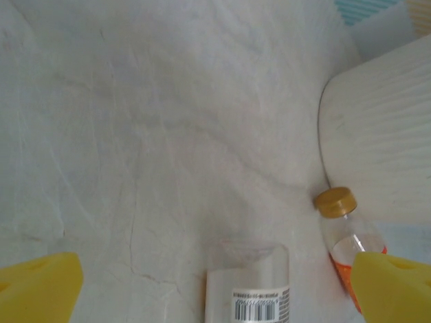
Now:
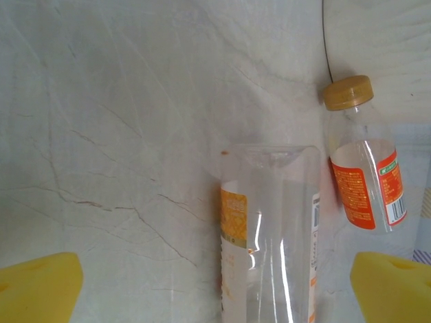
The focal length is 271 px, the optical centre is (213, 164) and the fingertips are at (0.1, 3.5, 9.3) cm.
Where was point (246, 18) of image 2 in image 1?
[259, 146]
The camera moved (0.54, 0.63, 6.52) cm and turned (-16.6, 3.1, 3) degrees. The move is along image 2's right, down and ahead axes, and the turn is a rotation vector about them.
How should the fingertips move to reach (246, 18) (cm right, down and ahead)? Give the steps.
Same point in image 1: (259, 146)
Lens distortion: small
Corrected for the turn = (259, 146) rotated by (16.6, -3.1, -3) degrees = (243, 62)
Shift in y = 62 − 18 = 44 px
Pixels from centre = 62 − 164 = -102 px
Depth = (focal length × move down − pixels from centre × move ahead) / shift = (271 × 0.63 − (-102) × 6.52) / 44 = (170.73 − (-665.04)) / 44 = 835.77 / 44 = 19.0 cm
Right of the camera = (x − centre x) × depth / focal length = (246 − 213) × 19.0 / 271 = 2.3 cm
Down from the camera = (y − centre y) × depth / focal length = (18 − 164) × 19.0 / 271 = -10.2 cm
Offset = (right, down, depth) − fingertips = (2.3, -10.2, 19.0) − (0.1, 3.5, 9.3) = (2.2, -13.7, 9.7) cm
Between the fingers? no
